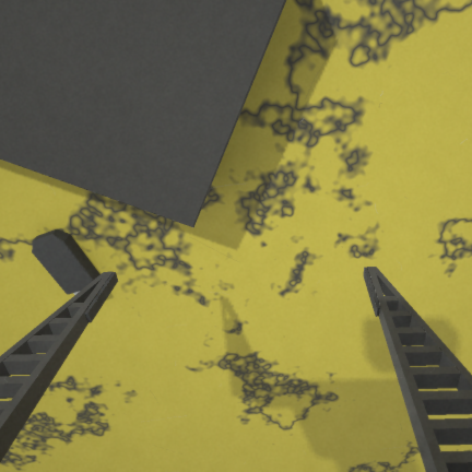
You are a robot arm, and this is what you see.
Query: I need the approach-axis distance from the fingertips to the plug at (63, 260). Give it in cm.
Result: ~7 centimetres
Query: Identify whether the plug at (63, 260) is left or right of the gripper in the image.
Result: left
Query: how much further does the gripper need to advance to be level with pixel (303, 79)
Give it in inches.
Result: ~3 inches
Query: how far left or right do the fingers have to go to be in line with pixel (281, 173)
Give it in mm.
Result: 14 millimetres to the right
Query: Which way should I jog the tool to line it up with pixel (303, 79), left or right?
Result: right
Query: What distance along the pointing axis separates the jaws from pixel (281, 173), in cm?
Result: ~8 centimetres
